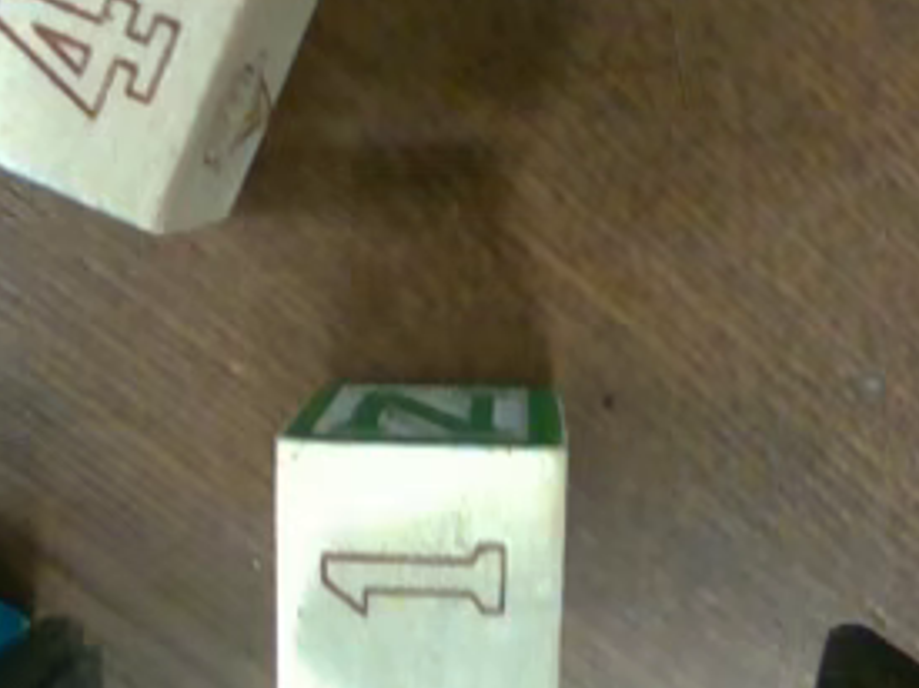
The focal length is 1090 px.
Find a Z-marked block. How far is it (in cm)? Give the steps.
Pixel: (426, 469)
Endpoints: (278, 551), (562, 559)
Apparent size = sqrt((562 - 278)^2 + (559 - 551)^2) = 284 px
Actual size: about 2.9 cm
Distance from the camera = focal length * actual size / apparent size = 1090 * 2.9 / 284 = 11.1 cm
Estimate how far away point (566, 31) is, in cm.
13.4
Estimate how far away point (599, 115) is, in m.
0.135
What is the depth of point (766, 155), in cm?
13.5
